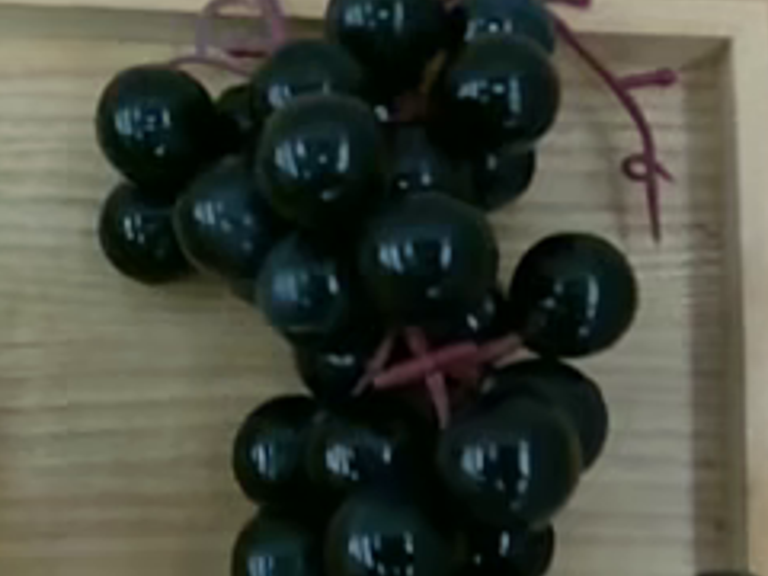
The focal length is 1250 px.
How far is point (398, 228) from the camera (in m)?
0.180
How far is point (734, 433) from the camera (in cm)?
22.7
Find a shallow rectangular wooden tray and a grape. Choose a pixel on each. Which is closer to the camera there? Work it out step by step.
Shallow rectangular wooden tray: pixel (46, 449), depth ≈ 22.6 cm
Grape: pixel (574, 299), depth ≈ 19.7 cm
Depths: 19.7 < 22.6
Closer: grape
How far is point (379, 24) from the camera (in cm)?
20.7
